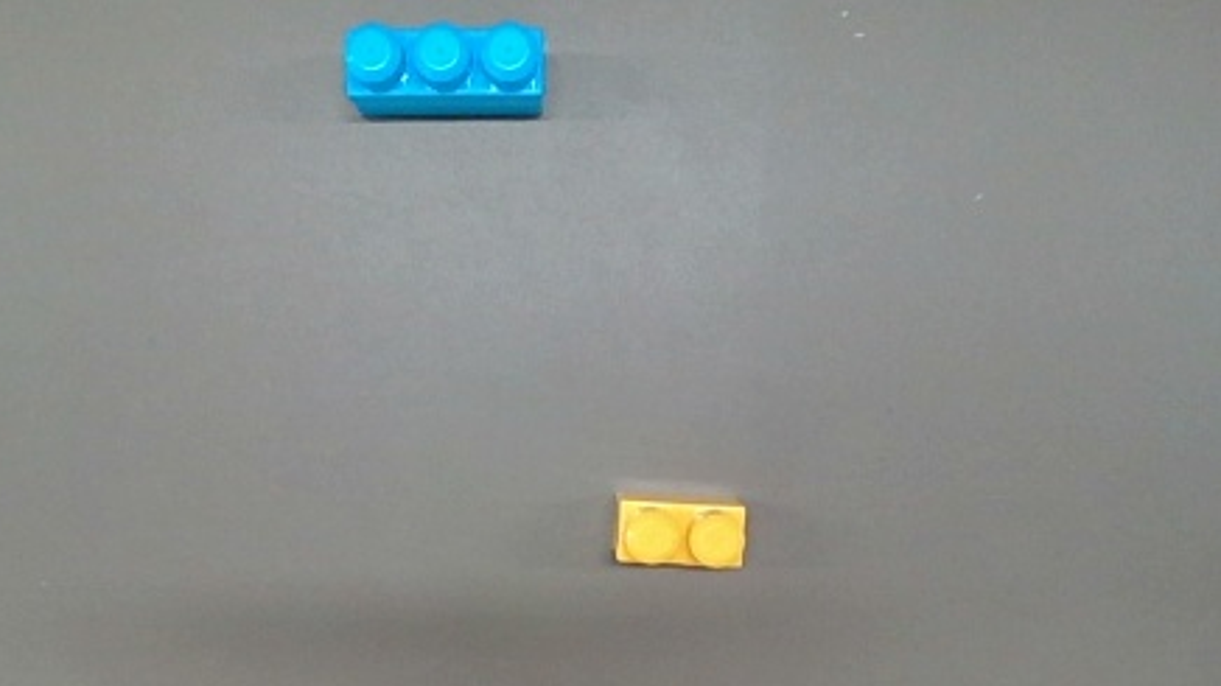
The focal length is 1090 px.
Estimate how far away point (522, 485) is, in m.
0.574
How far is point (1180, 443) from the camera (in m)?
0.561
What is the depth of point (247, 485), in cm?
57.8
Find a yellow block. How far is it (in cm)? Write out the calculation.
Location: (695, 533)
Opposite edges: (617, 530), (743, 534)
Apparent span = sqrt((743 - 617)^2 + (534 - 530)^2) = 126 px
True span ≈ 6.1 cm
Depth = focal length * true span / apparent span = 1090 * 6.1 / 126 = 52.8 cm
